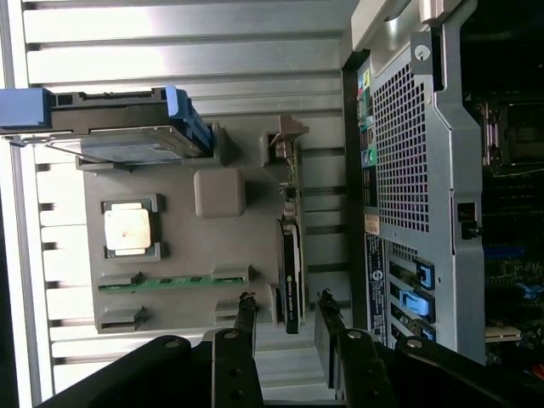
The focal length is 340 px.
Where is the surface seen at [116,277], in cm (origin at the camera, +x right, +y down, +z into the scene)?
(-14.7, 6.6, 31.6)

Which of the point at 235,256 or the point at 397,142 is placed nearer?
the point at 397,142

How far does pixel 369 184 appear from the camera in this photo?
307 millimetres

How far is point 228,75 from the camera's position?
13.23 inches

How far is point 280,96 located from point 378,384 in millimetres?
302

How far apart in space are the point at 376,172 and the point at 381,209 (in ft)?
0.106

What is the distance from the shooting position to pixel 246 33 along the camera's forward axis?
0.335m

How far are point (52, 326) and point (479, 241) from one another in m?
0.390

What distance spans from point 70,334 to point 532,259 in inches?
18.83

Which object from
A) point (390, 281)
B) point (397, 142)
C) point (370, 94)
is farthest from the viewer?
point (390, 281)

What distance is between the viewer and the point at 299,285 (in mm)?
266

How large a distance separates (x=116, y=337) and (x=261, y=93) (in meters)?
0.290

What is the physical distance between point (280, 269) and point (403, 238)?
104mm

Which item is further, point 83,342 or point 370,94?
point 83,342

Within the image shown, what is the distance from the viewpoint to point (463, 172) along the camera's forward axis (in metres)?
0.176

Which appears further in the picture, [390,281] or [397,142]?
[390,281]

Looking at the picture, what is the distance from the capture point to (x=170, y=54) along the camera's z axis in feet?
1.095

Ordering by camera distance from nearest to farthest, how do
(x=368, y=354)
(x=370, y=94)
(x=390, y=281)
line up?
(x=368, y=354), (x=370, y=94), (x=390, y=281)

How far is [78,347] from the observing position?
34.3cm

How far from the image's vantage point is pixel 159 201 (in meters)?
0.330

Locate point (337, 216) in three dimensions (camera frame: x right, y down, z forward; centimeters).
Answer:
(6.7, 0.9, 34.4)

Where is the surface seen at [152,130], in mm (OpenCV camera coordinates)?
(-67, -43, 187)

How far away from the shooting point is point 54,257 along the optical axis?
33.8 cm
